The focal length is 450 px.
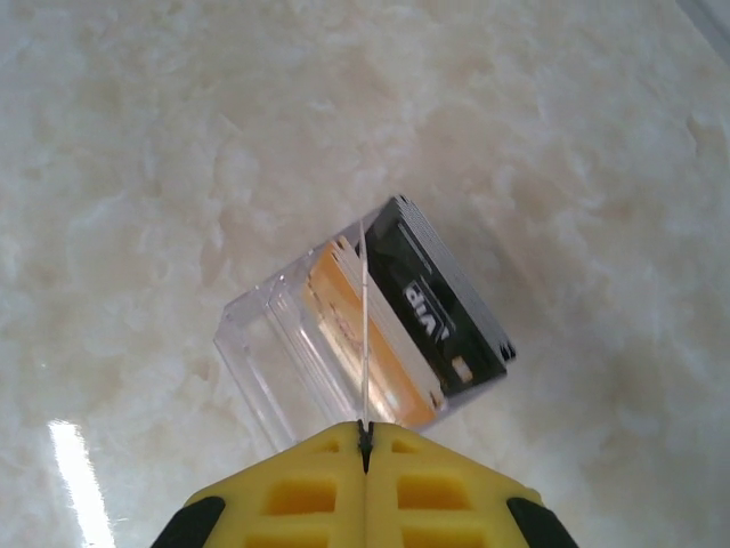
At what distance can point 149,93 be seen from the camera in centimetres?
30.7

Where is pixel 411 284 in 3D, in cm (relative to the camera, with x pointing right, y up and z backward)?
(2.3, -0.3, -22.1)

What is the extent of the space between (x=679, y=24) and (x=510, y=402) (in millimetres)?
331

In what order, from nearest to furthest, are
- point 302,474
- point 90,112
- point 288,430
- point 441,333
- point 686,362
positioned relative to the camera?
point 302,474, point 441,333, point 288,430, point 686,362, point 90,112

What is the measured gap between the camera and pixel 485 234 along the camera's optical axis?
0.966ft

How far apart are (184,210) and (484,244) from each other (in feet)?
0.637

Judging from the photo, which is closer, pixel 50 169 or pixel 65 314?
pixel 65 314

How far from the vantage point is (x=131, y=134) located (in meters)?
0.298

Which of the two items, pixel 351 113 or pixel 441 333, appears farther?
pixel 351 113

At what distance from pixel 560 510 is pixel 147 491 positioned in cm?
23.0

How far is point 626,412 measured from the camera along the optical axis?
0.269 metres

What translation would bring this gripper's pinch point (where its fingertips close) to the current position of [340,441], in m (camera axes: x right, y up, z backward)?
(-0.005, 0.006, 0.011)

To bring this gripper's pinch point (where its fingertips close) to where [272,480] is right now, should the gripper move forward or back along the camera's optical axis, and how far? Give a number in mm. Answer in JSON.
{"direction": "back", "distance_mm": 24}

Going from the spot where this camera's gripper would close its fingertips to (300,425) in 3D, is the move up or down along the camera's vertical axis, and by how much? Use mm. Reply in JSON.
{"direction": "down", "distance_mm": 48}

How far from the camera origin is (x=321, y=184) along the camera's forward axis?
296 millimetres

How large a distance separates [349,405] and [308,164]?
6.19 inches

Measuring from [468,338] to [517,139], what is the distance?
178 millimetres

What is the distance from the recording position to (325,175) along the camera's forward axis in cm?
29.8

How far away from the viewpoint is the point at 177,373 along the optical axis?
0.259m

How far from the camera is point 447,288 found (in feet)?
0.660

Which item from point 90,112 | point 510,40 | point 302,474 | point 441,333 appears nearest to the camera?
point 302,474

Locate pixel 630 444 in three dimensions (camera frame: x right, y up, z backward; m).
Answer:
(0.157, -0.098, -0.264)

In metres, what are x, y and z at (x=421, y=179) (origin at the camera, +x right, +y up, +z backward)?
(0.038, 0.067, -0.302)

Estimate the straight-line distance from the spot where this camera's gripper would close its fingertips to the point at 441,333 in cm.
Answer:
12.8

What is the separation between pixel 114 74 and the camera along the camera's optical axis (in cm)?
30.9

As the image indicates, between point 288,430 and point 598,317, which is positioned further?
point 598,317

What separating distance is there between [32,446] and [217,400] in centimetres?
10.1
